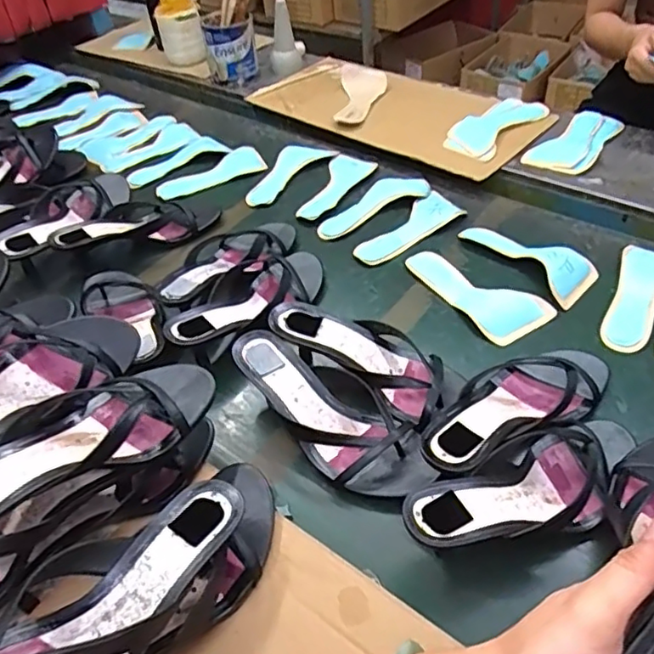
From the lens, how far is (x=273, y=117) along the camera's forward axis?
1.164 m

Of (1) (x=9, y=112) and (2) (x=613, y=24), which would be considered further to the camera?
(1) (x=9, y=112)

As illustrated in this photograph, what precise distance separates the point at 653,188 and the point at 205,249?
2.112ft

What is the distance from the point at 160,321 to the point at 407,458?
320mm

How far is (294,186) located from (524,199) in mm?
359

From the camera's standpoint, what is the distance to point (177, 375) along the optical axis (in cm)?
54.1

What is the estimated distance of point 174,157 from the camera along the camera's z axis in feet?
3.509

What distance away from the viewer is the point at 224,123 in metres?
1.165

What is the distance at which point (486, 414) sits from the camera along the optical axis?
57.7cm

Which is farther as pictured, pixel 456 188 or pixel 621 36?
pixel 621 36

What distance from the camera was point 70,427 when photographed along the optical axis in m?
0.515

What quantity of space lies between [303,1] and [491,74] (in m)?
0.881

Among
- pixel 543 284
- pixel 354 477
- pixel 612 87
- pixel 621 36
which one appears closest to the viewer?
pixel 354 477

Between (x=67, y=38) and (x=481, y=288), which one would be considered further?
(x=67, y=38)

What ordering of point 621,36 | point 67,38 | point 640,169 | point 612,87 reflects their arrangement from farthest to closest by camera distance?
1. point 67,38
2. point 612,87
3. point 621,36
4. point 640,169

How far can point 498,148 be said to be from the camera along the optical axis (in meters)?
0.953

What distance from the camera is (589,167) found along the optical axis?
2.949 ft

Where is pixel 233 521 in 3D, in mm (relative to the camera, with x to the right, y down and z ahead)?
(-73, 151, 462)

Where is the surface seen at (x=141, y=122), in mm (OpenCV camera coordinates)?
(-373, -411, 1198)

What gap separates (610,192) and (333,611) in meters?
0.704

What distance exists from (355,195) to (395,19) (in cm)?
175.4

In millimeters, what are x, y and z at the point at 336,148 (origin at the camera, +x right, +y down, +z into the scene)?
(17, -314, 1045)

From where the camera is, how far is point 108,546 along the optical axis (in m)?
0.436
